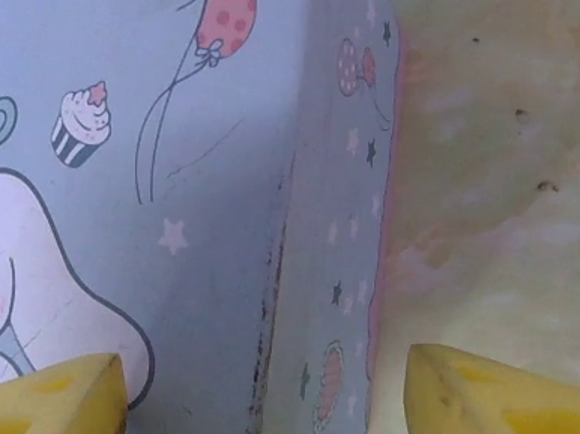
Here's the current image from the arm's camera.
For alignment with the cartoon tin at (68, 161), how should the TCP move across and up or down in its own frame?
37mm left, then 23mm up.
